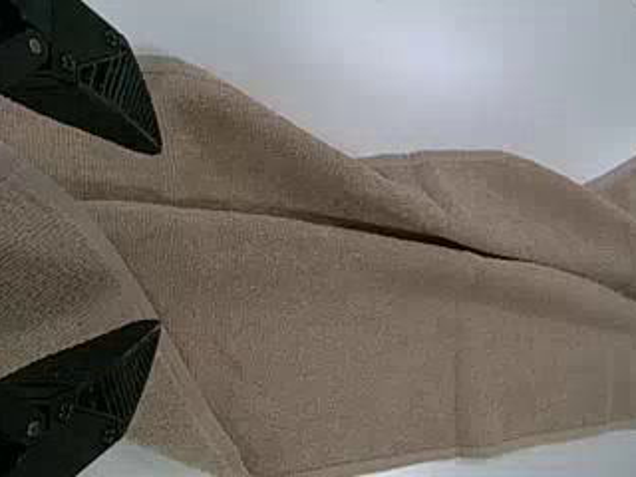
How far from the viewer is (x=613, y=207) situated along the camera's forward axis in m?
0.386

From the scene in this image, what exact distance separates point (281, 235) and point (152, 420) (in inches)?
4.91

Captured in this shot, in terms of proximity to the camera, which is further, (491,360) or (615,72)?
(615,72)

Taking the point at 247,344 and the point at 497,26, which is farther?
the point at 497,26

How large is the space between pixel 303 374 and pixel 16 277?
0.549 ft

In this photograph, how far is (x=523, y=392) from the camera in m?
0.356

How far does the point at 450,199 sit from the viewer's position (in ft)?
1.053

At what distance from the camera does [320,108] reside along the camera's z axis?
0.963 feet

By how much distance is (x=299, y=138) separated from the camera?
25.9cm

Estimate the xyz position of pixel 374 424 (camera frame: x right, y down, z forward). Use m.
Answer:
(0.039, 0.128, 0.296)

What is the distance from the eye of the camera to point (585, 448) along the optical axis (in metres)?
0.390

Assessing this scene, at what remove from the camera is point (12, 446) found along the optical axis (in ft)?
0.341

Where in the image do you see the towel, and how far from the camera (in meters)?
(346, 328), 0.290 meters

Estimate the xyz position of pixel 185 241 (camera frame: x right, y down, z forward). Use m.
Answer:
(-0.074, 0.002, 0.240)

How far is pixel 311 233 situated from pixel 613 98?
1.227 feet

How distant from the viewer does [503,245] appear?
33.4cm

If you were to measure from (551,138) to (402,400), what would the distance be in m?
0.272

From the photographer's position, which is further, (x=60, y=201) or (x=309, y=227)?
(x=309, y=227)
